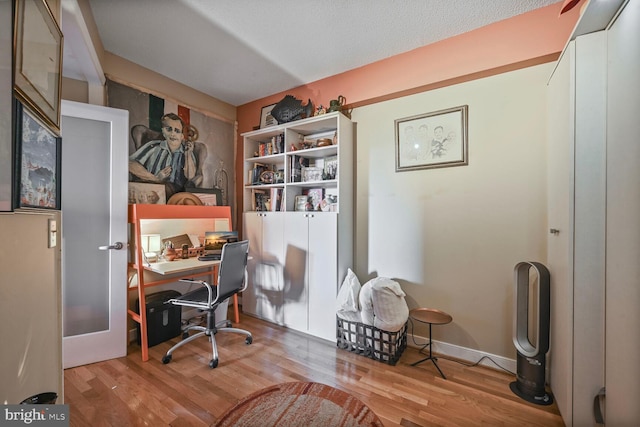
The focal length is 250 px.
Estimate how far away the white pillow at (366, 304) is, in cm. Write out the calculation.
Opposite edges: (369, 280), (368, 325)
Actual size ≈ 37.3 cm
Size in the image = sqrt((369 - 368)^2 + (325 - 280)^2) = 45 px
Distance = focal length * actual size / size in the image = 250 * 37.3 / 45 = 207.2 cm
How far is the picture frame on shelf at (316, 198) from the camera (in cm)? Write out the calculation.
Opposite edges: (316, 188), (316, 211)
Actual size ≈ 25.0 cm
Size in the image = 211 - 188 = 23 px
Distance = focal length * actual size / size in the image = 250 * 25.0 / 23 = 271.7 cm
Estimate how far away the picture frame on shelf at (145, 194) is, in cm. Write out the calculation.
Opposite edges: (128, 192), (166, 193)
Actual size ≈ 37.8 cm
Size in the image = sqrt((166 - 128)^2 + (193 - 192)^2) = 38 px
Distance = focal length * actual size / size in the image = 250 * 37.8 / 38 = 248.7 cm
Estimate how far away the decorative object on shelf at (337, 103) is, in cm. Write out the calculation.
Opposite edges: (329, 102), (346, 102)
Actual size ≈ 17.0 cm
Size in the image = 346 - 329 = 17 px
Distance = focal length * actual size / size in the image = 250 * 17.0 / 17 = 250.0 cm
